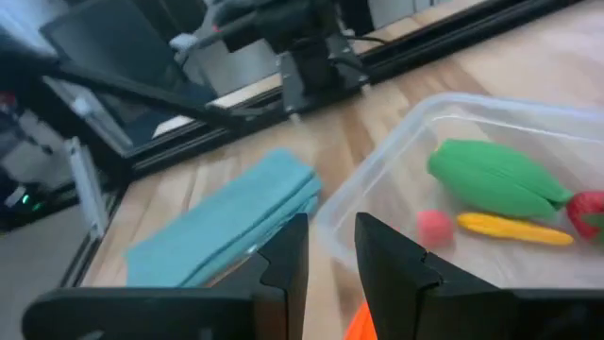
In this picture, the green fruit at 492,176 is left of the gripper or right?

right

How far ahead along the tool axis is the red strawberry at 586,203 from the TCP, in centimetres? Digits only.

7.5

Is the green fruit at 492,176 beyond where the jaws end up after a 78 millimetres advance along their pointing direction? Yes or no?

yes

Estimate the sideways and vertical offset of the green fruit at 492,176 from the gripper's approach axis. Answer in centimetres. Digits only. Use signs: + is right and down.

(+12.2, +2.3)

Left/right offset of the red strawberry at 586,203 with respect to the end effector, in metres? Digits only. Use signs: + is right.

+0.166

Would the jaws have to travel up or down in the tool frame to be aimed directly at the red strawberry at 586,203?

down

